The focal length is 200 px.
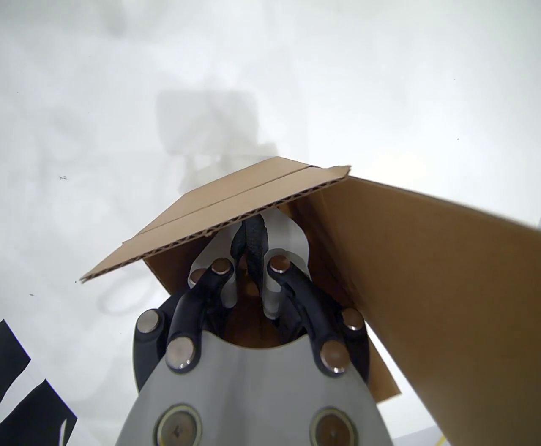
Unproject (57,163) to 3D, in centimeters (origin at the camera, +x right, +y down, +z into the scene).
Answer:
(-15.8, -4.5, 15.2)

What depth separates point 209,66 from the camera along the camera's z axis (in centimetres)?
13.9

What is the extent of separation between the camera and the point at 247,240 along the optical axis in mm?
105

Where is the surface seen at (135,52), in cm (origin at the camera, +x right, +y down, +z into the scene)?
(-8.6, -11.6, 13.2)

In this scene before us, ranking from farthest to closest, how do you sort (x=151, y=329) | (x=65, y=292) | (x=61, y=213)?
1. (x=65, y=292)
2. (x=61, y=213)
3. (x=151, y=329)

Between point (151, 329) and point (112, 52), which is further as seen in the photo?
point (112, 52)

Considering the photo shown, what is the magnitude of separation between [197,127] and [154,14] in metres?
0.078

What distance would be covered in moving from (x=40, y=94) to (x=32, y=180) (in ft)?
0.222

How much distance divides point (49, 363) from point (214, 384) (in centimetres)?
31.5

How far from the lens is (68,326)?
20.5 cm

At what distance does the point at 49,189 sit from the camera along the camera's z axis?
158 mm

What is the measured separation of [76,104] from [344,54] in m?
0.200

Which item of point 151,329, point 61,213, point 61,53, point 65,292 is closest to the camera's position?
point 151,329

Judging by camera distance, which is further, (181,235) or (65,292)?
(65,292)

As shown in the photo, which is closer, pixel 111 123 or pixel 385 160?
pixel 111 123

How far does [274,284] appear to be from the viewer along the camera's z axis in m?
0.081

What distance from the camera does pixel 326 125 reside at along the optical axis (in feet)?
0.513

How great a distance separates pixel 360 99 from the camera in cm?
15.1

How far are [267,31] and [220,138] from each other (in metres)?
0.081

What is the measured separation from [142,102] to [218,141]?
0.060 metres

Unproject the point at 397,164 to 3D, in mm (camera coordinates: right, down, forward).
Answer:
(120, -48, 169)

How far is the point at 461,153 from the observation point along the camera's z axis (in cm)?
16.8

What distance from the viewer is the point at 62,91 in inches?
5.35
